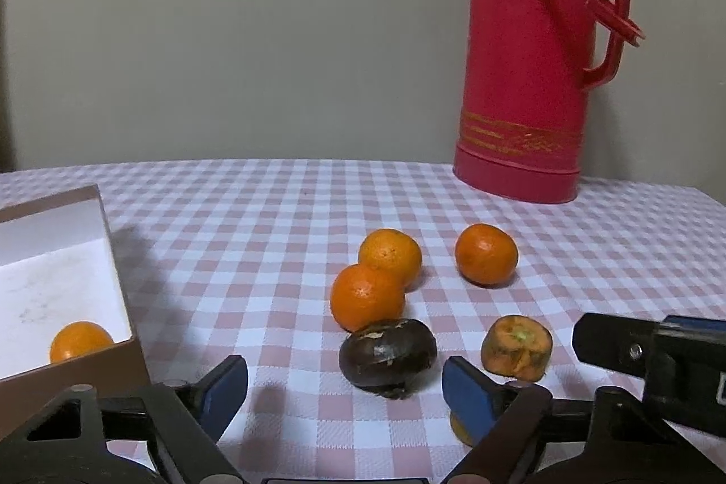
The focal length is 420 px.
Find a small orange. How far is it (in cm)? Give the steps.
Location: (366, 295)
Edges: (329, 305), (401, 284)
Apparent size = sqrt((401 - 329)**2 + (305 - 284)**2) = 75 px
Actual size ~ 3.8 cm
Distance from the camera = focal length * actual size / apparent size = 420 * 3.8 / 75 = 21.3 cm
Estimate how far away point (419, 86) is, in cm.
49.8
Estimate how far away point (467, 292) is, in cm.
25.9
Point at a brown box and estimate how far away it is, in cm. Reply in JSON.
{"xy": [17, 272], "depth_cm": 24.8}
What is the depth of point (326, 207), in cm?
37.6
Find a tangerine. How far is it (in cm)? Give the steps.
Location: (390, 249)
Edges: (365, 239), (420, 268)
Apparent size = sqrt((420 - 365)**2 + (268 - 239)**2) = 62 px
Actual size ~ 3.7 cm
Distance from the camera = focal length * actual size / apparent size = 420 * 3.7 / 62 = 25.1 cm
